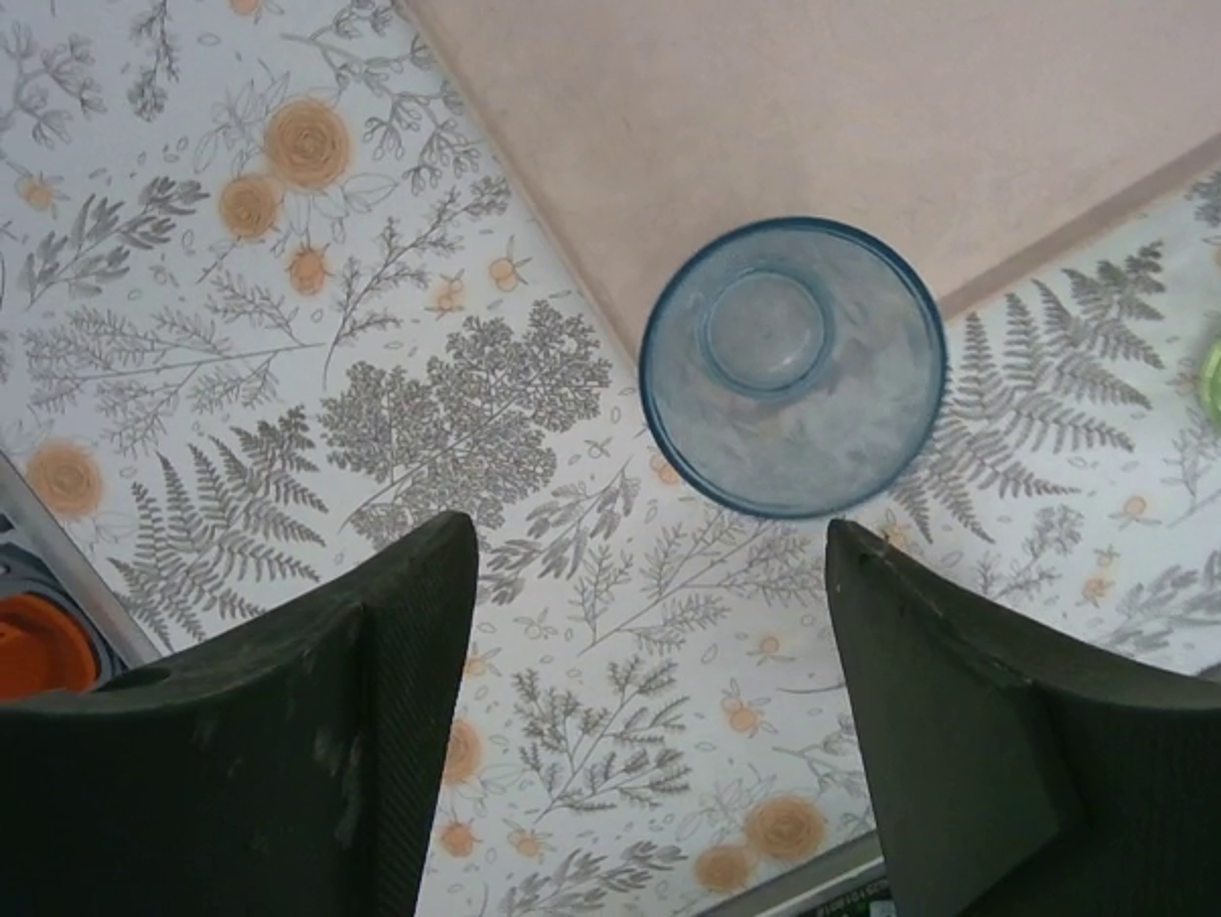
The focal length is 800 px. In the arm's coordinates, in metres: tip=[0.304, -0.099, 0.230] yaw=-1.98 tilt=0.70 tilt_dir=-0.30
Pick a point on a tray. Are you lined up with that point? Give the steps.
Tray: at (913, 86)
Spot straight below the gripper: (676, 451)
Error right in the image ≈ 0.088 m
Error up in the image ≈ 0.127 m
Image right, in the arm's axes = (cos(yaw), sin(yaw)) = (cos(-1.98), sin(-1.98)) = (-0.398, -0.917)
Image up, in the arm's axes = (-sin(yaw), cos(yaw)) = (0.917, -0.398)
Move = error right × image right + error up × image up = 0.088 × (-0.398, -0.917) + 0.127 × (0.917, -0.398) = (0.081, -0.131) m
Goal = tip + move = (0.304, -0.099) + (0.081, -0.131) = (0.385, -0.230) m
Distance to move = √(0.081² + (-0.131)²) = 0.154 m
Lined up (within 0.02 m)? 0.154 ≥ 0.02, so no
